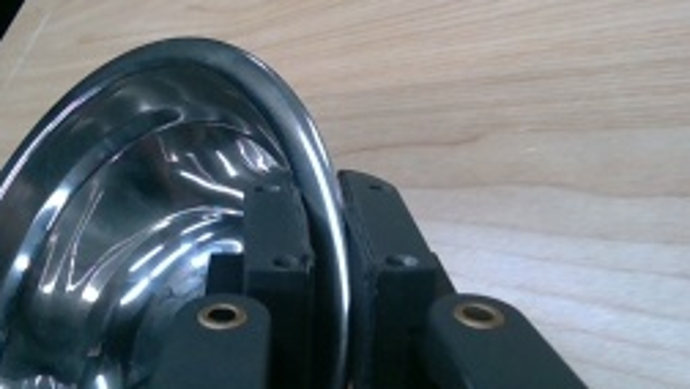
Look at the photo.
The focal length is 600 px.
Question: Camera-wise, the point at (x=121, y=154) or the point at (x=384, y=319), which is closer?
Answer: The point at (x=384, y=319).

Question: Tell which is farther away: the point at (x=335, y=15) or the point at (x=223, y=132).
Answer: The point at (x=335, y=15).

Question: Of the point at (x=31, y=58) and the steel bowl seen at (x=141, y=280), which one is farther from the camera?
Answer: The point at (x=31, y=58).

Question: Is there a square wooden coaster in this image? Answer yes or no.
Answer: No.

